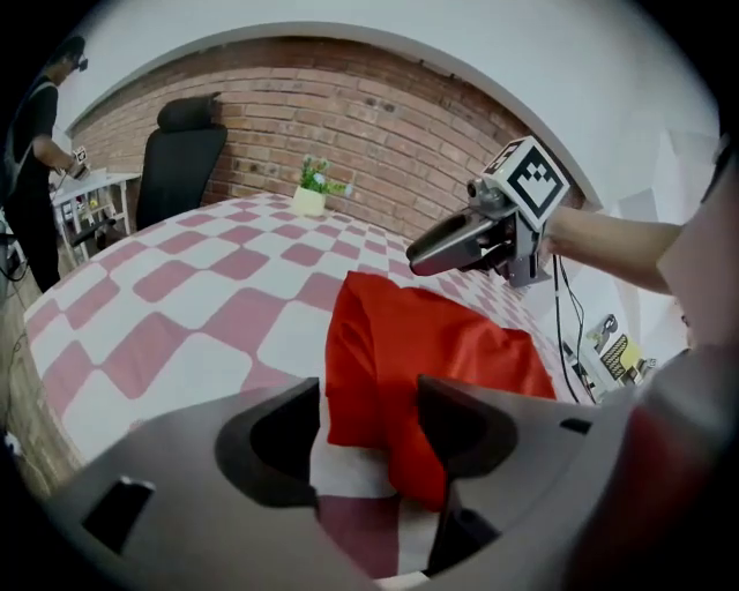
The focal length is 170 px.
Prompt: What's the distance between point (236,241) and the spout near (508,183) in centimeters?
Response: Not in view

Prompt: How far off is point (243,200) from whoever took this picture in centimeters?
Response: 44.2 centimetres

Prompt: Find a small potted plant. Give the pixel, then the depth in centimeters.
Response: (308,191), 45.6 centimetres

